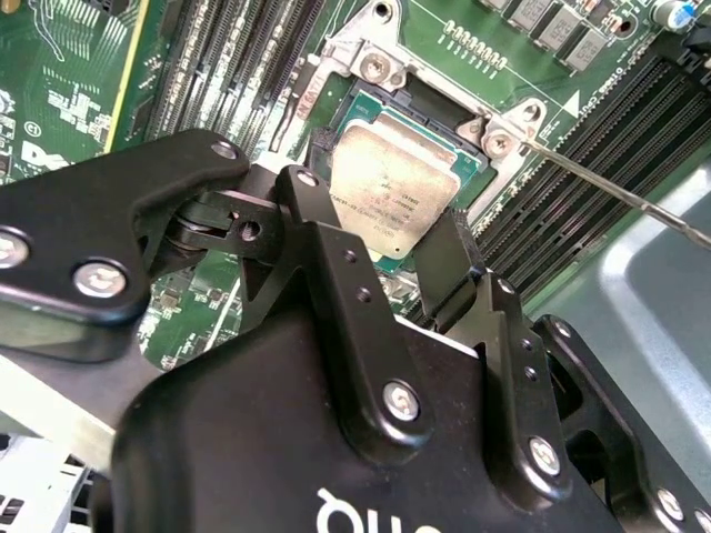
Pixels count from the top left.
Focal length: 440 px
Range to point [417, 23] in cm? Return JSON.
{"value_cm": 12.5}
Which is nearest the camera out of point [643, 80] and point [309, 199]? Return JSON.
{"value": "point [309, 199]"}
What is the distance between the camera and point [528, 399] in cm? Return JSON.
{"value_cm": 8.4}
Please report the distance between the lens and point [381, 158]. [cm] Return JSON.
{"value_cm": 14.3}
Which is farther from the spot the photo was taken from, point [642, 53] or point [334, 359]? Return JSON.
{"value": "point [642, 53]"}
